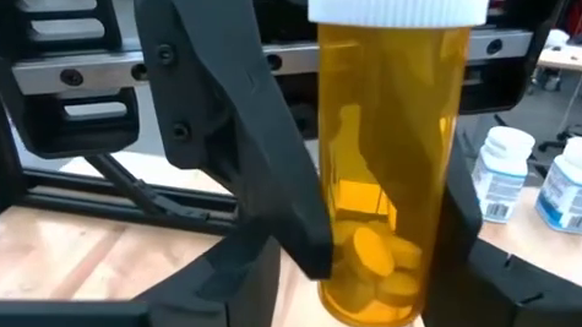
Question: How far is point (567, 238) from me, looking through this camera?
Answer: 36.3 cm

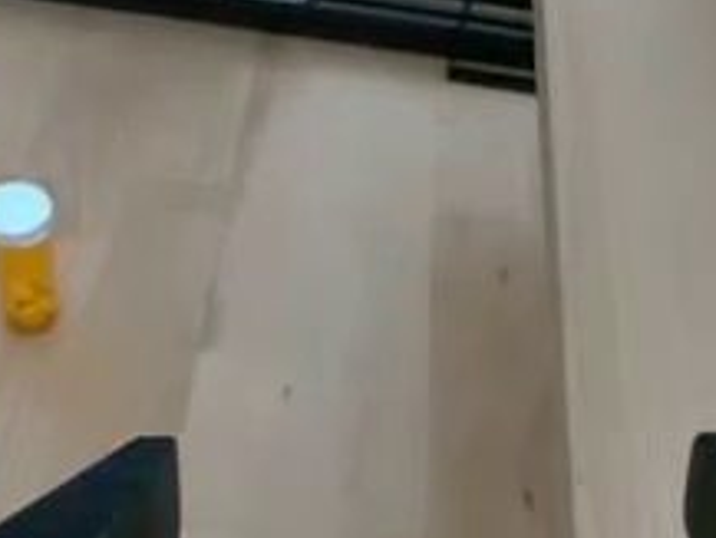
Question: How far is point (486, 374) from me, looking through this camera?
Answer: 44.0 cm

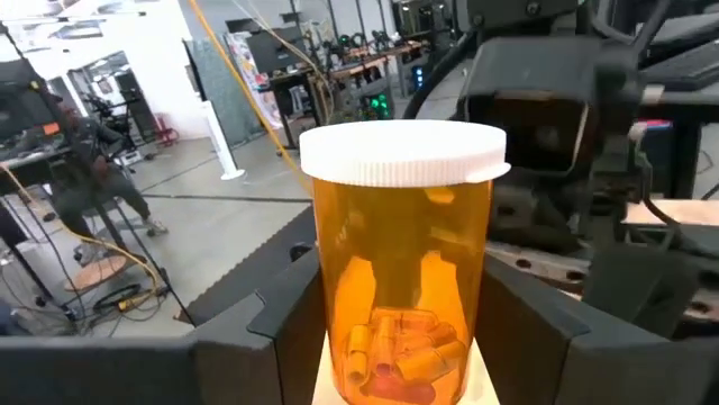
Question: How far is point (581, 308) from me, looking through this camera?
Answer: 6.7 cm

